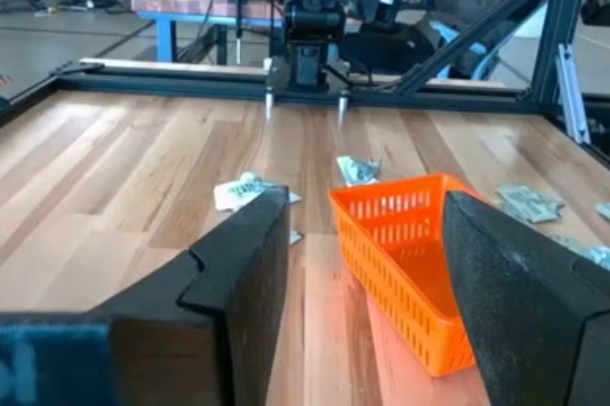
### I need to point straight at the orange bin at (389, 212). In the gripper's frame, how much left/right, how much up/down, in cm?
4.0 cm right; 15.3 cm down

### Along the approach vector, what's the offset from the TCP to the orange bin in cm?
27.5 cm

